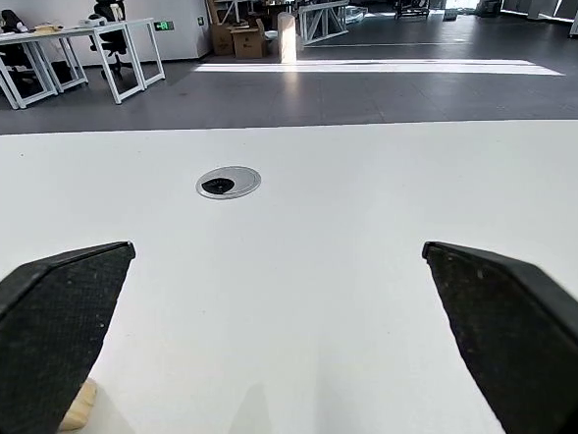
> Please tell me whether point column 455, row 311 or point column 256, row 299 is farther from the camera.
Point column 256, row 299
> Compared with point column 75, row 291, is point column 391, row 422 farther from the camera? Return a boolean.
True
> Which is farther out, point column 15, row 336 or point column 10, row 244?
Point column 10, row 244
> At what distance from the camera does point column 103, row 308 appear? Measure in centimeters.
~7.6cm
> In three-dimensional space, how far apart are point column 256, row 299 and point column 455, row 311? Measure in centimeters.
~11.2cm
